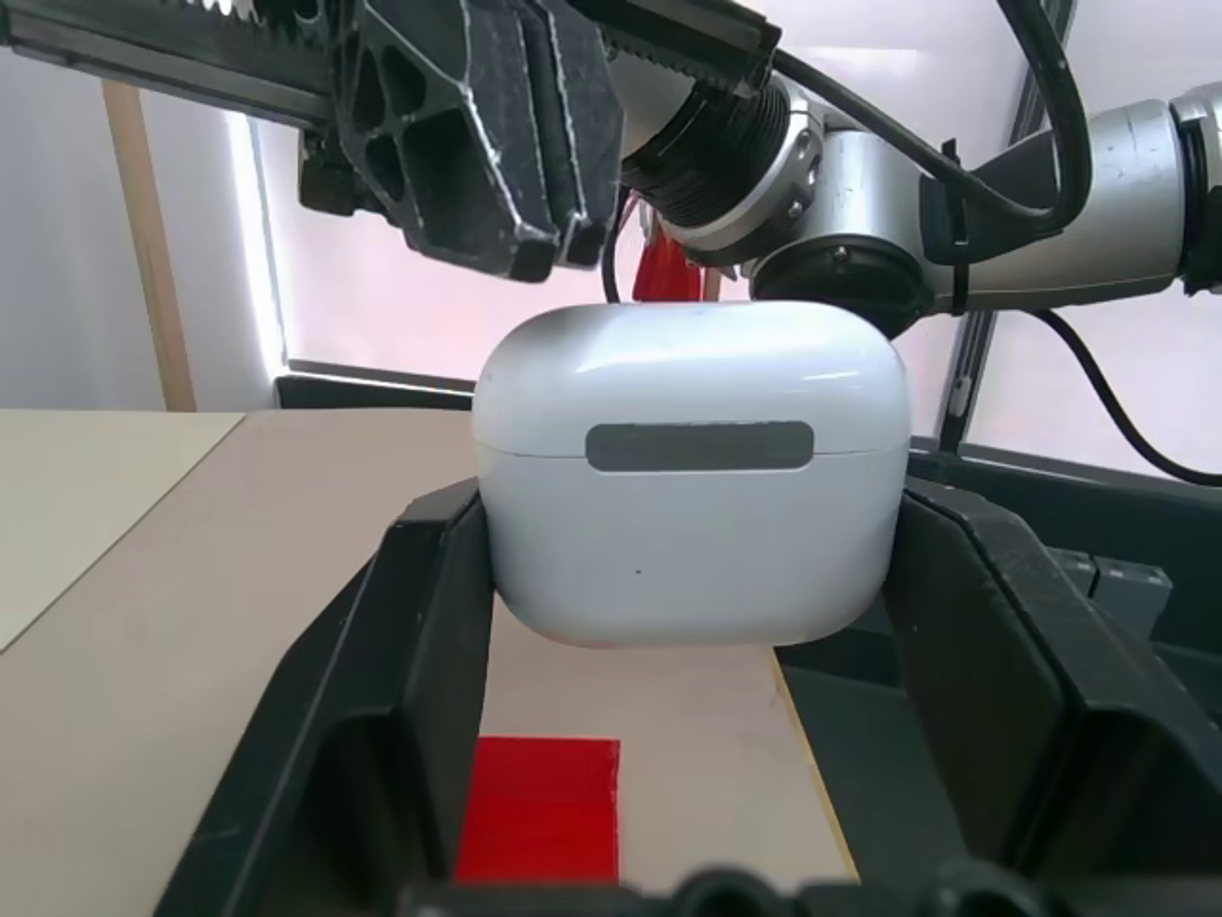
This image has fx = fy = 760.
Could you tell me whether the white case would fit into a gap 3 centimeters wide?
No.
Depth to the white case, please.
8.5 centimeters.
